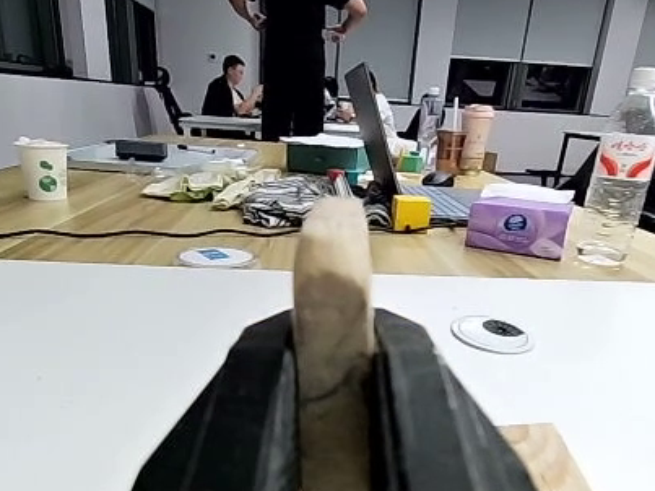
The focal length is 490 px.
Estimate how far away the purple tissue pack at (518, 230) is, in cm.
52.8
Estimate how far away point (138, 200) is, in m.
0.611
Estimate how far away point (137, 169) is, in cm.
75.2
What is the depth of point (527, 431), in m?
0.190
